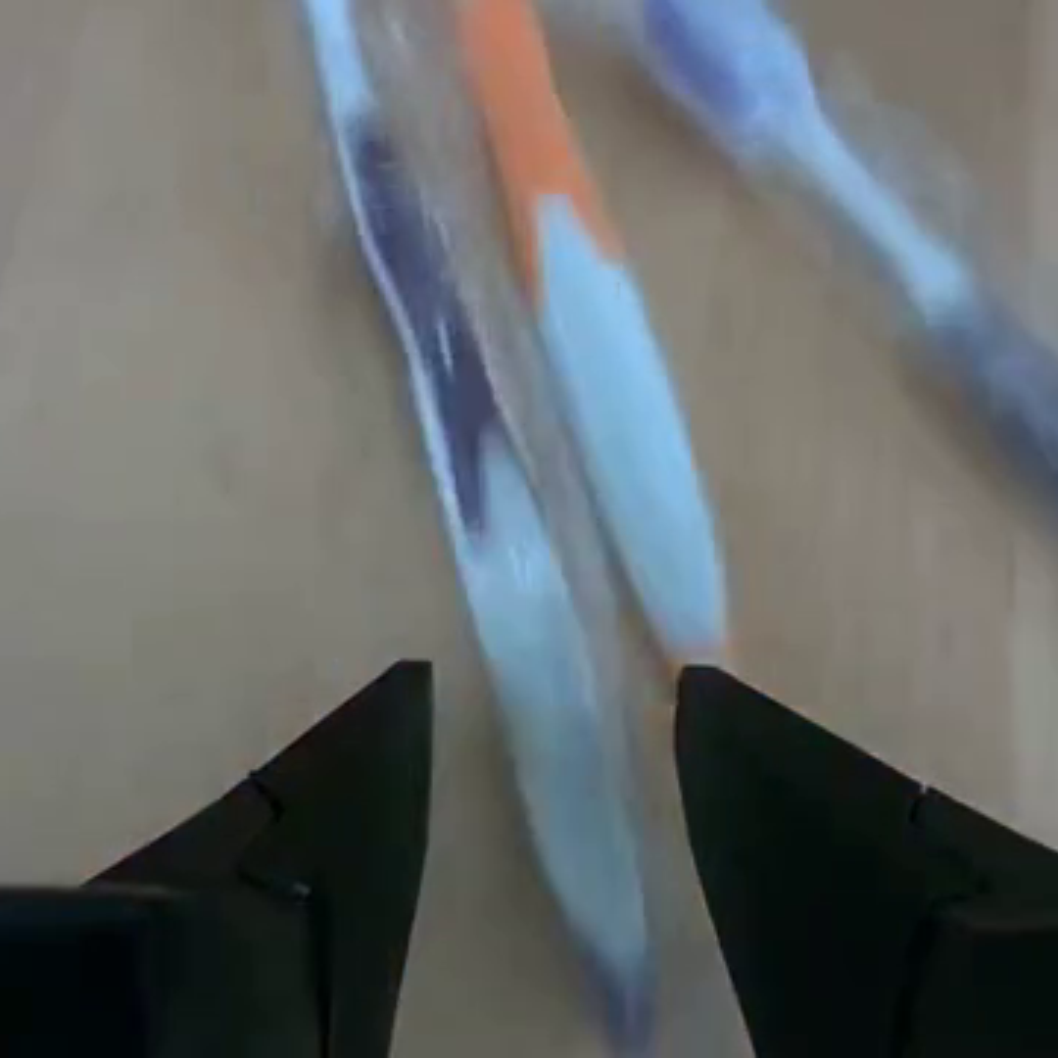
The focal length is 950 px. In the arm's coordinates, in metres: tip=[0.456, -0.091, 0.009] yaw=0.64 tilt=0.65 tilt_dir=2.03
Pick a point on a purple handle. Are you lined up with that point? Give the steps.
Purple handle: pixel (501, 559)
Where the gripper would land if lowered straight down: (534, 714)
Gap right in the picture ≈ -0.004 m
Gap up in the picture ≈ 0.019 m
Picture right, in the arm's axes = (cos(yaw), sin(yaw)) = (cos(0.64), sin(0.64)) = (0.802, 0.597)
Picture up, in the arm's axes = (-sin(yaw), cos(yaw)) = (-0.597, 0.802)
Move = gap right × picture right + gap up × picture up = -0.004 × (0.802, 0.597) + 0.019 × (-0.597, 0.802) = (-0.015, 0.013) m
Target = tip + move = (0.456, -0.091) + (-0.015, 0.013) = (0.441, -0.078) m
Length of the move = √((-0.015)² + 0.013²) = 0.01985 m
Lined up (within 0.02 m)? 0.01985 < 0.02, so yes
